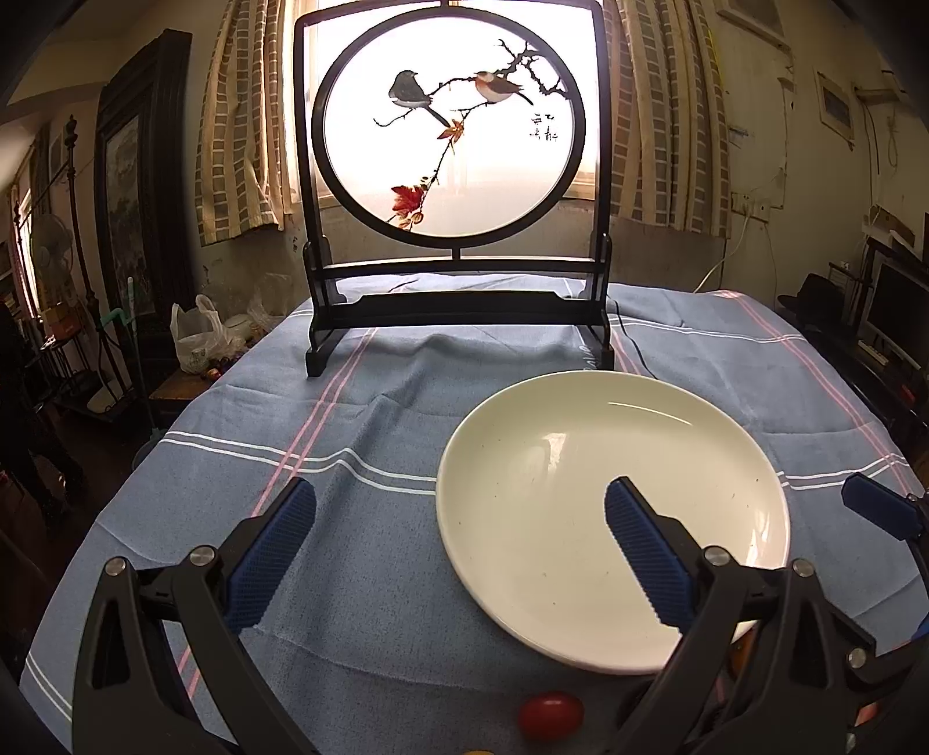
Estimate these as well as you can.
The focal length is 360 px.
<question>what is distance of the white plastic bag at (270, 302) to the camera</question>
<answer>114.2 centimetres</answer>
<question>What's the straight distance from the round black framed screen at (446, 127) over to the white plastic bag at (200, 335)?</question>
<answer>100.5 centimetres</answer>
